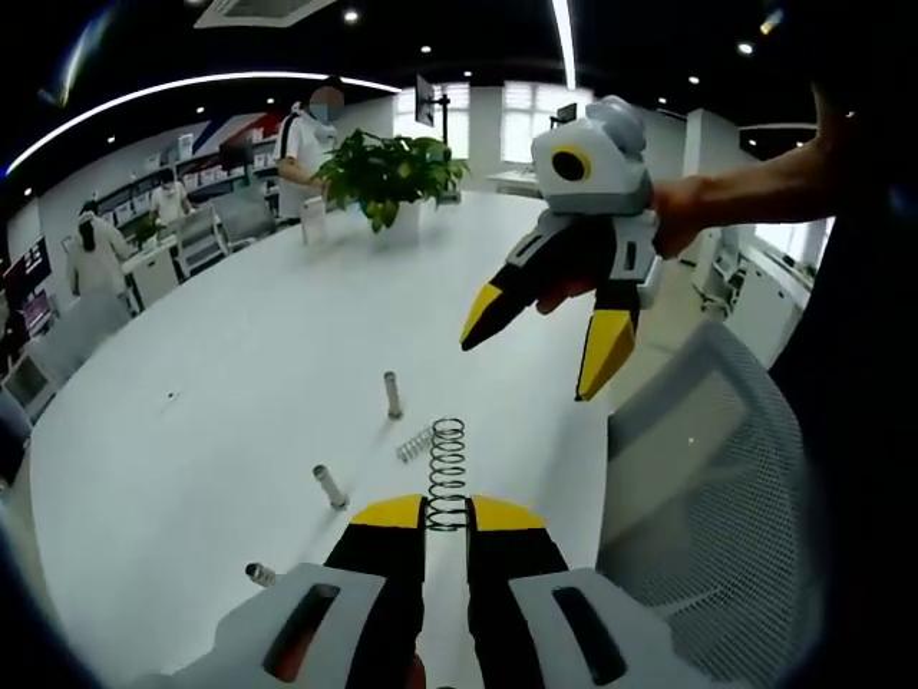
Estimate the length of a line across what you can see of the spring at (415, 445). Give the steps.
Real size ≈ 4.1 cm
Opposite edges: (398, 458), (432, 433)
Apparent size = √((432 - 398)² + (458 - 433)²) = 42 px
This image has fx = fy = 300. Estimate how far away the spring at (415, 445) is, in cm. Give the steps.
Depth = focal length · real size / apparent size = 300 · 4.1 / 42 = 29.3 cm
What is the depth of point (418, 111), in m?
1.487
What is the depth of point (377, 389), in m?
0.352
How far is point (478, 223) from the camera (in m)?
0.997
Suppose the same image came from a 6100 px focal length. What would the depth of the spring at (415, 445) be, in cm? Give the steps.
Depth = focal length · real size / apparent size = 6100 · 4.1 / 42 = 595.5 cm
